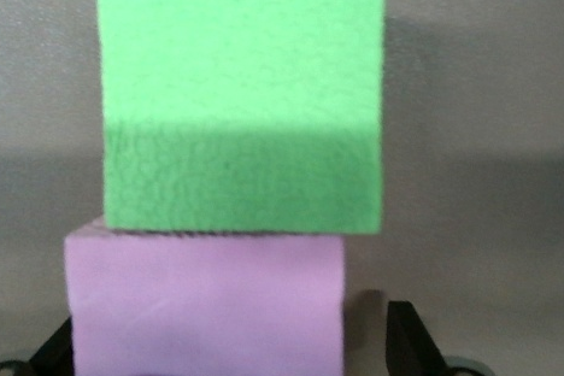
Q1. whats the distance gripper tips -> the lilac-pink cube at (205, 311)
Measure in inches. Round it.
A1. 3 in.

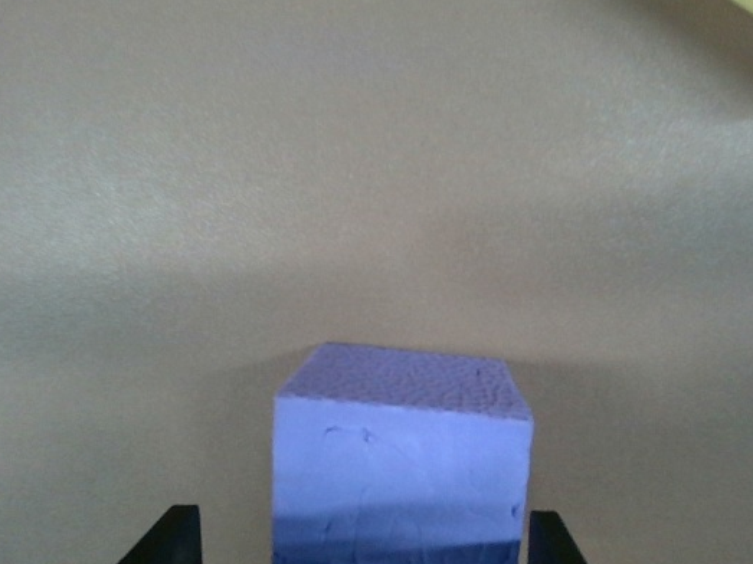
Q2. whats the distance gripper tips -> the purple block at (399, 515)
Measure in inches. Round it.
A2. 2 in.

